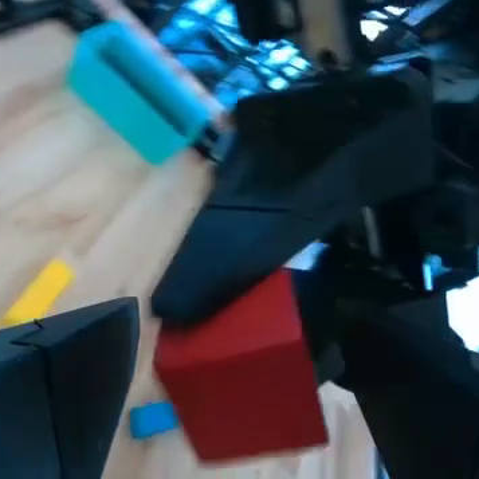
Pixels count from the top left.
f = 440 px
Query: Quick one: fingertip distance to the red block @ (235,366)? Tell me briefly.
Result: The distance from the fingertips to the red block @ (235,366) is 2.4 centimeters.
